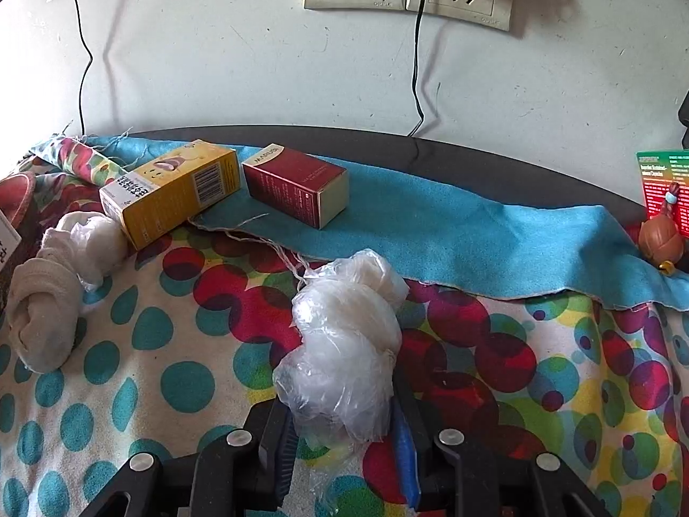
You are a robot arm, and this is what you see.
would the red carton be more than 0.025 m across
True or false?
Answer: True.
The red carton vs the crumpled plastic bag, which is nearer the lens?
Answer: The crumpled plastic bag.
